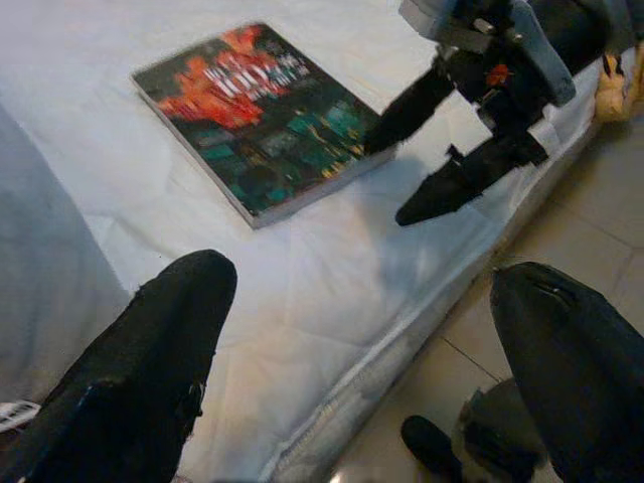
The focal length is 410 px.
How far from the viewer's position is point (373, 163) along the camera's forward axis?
1.170ft

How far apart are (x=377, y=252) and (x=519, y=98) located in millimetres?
165

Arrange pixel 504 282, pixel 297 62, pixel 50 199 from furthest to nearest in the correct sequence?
pixel 297 62, pixel 50 199, pixel 504 282

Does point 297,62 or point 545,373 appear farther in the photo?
point 297,62

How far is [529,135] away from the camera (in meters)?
0.217

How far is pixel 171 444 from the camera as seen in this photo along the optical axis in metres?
0.069

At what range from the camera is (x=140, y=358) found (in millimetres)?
62

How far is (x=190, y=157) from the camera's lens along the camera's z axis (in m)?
0.343

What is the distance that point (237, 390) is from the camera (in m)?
0.264

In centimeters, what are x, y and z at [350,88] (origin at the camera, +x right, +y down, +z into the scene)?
(2.5, -16.4, 42.2)

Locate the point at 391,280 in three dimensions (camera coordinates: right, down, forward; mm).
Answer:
(54, 29, 334)

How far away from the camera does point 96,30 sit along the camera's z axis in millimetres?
440

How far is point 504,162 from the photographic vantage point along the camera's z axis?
218 millimetres

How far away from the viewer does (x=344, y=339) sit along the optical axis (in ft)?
1.027

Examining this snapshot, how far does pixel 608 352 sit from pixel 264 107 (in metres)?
0.345

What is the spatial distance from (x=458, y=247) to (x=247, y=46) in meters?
0.284

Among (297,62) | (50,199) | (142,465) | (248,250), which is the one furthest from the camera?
(297,62)

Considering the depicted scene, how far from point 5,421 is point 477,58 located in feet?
0.888

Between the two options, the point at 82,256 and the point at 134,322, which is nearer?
the point at 134,322

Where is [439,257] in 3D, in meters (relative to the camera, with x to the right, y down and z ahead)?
(0.098, 0.011, 0.353)

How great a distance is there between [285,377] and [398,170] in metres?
0.208

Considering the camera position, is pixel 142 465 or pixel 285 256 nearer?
pixel 142 465

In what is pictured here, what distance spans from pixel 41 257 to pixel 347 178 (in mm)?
229
